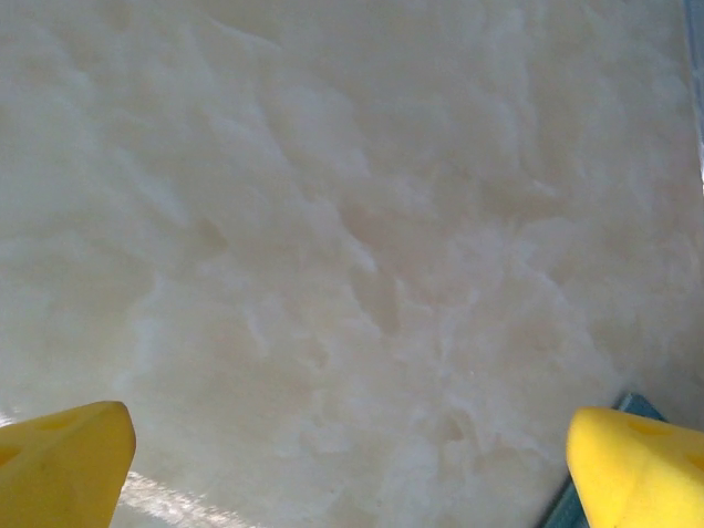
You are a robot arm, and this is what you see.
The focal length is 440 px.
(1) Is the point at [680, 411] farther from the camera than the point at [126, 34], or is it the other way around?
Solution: The point at [680, 411], I'd say.
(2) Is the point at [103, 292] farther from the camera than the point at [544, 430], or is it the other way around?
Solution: The point at [544, 430], I'd say.
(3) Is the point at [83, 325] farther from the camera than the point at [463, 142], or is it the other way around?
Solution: The point at [463, 142], I'd say.
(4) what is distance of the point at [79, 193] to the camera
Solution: 12.9 cm, roughly.
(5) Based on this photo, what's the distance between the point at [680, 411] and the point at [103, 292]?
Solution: Around 26.9 cm.
